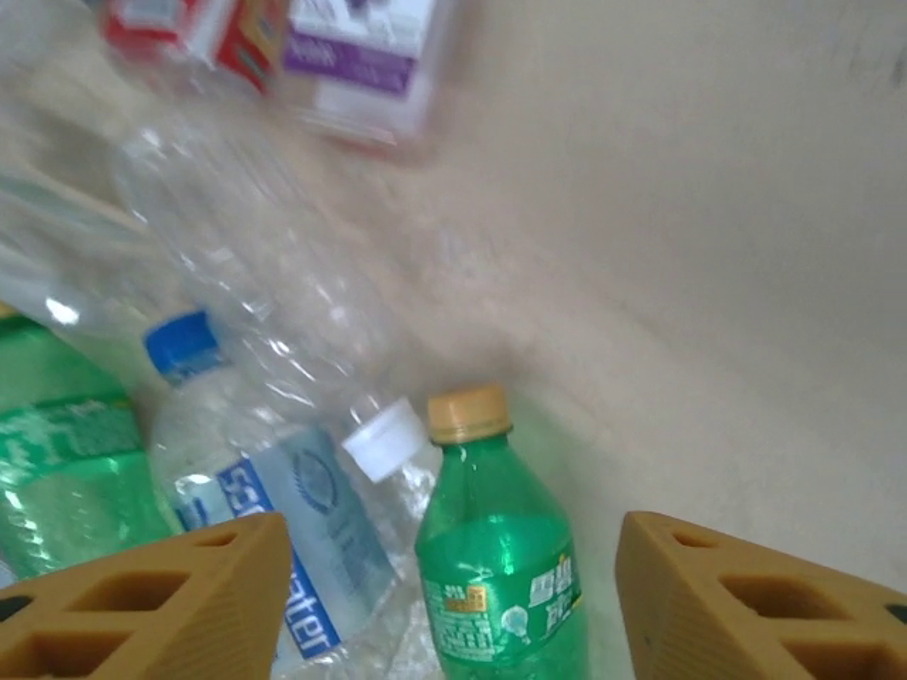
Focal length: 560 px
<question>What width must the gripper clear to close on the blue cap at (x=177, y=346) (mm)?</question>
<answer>26 mm</answer>
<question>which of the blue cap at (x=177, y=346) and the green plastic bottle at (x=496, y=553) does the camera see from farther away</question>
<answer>the blue cap</answer>
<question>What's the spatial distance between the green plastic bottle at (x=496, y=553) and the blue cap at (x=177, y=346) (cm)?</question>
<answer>14.9 cm</answer>
